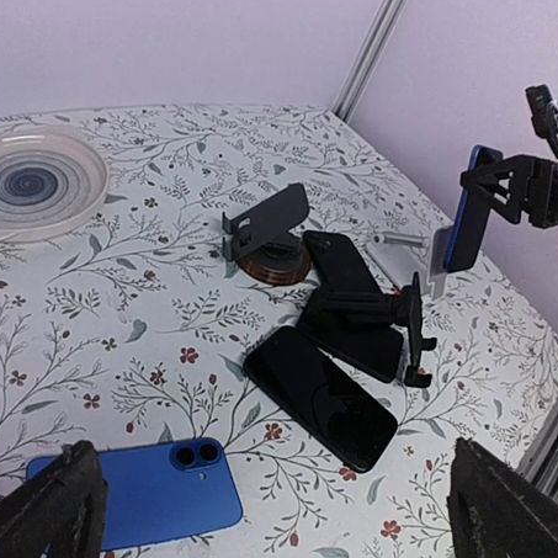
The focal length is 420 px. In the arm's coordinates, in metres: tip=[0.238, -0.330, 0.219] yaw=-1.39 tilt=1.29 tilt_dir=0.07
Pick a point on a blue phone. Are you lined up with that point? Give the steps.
Blue phone: pixel (174, 488)
Where the gripper would land, going straight down: (165, 552)
Error right in the picture ≈ 0.001 m
Error up in the picture ≈ 0.047 m
Picture right, in the arm's axes = (cos(yaw), sin(yaw)) = (cos(-1.39), sin(-1.39)) = (0.180, -0.984)
Picture up, in the arm's axes = (-sin(yaw), cos(yaw)) = (0.984, 0.180)
Move = error right × picture right + error up × picture up = 0.001 × (0.180, -0.984) + 0.047 × (0.984, 0.180) = (0.046, 0.007) m
New position = tip + move = (0.238, -0.330) + (0.046, 0.007) = (0.284, -0.323) m
Distance to move = √(0.046² + 0.007²) = 0.047 m
Lined up (within 0.02 m)? 0.047 ≥ 0.02, so no
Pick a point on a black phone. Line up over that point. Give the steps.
Black phone: pixel (295, 373)
Where the gripper would land, going straight down: (165, 552)
Error right in the picture ≈ 0.093 m
Error up in the picture ≈ 0.162 m
Picture right, in the arm's axes = (cos(yaw), sin(yaw)) = (cos(-1.39), sin(-1.39)) = (0.180, -0.984)
Picture up, in the arm's axes = (-sin(yaw), cos(yaw)) = (0.984, 0.180)
Move = error right × picture right + error up × picture up = 0.093 × (0.180, -0.984) + 0.162 × (0.984, 0.180) = (0.176, -0.062) m
New position = tip + move = (0.238, -0.330) + (0.176, -0.062) = (0.414, -0.392) m
Distance to move = √(0.176² + (-0.062)²) = 0.187 m
Lined up to begin with (within 0.02 m)? 0.187 ≥ 0.02, so no
